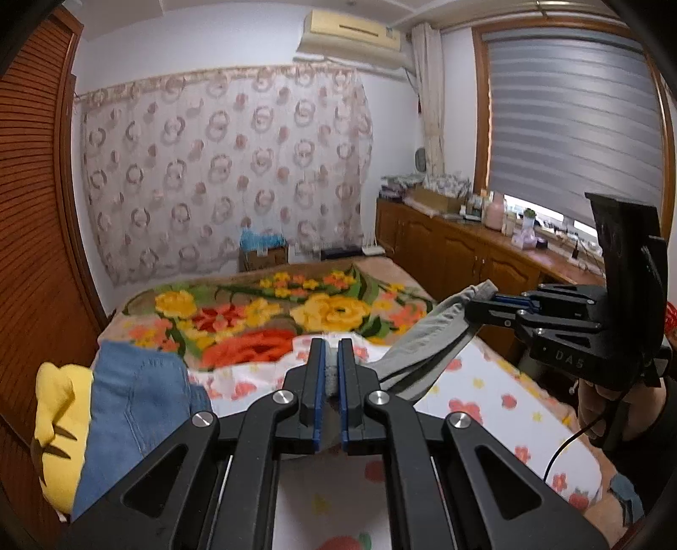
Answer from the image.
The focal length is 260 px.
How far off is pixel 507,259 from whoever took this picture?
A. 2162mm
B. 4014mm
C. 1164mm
C
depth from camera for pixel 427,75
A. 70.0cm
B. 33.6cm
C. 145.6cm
C
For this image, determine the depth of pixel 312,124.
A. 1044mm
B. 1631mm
B
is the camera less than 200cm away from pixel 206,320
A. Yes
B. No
A
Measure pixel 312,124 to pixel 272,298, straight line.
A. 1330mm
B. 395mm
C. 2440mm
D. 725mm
A
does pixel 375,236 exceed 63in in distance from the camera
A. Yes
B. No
A
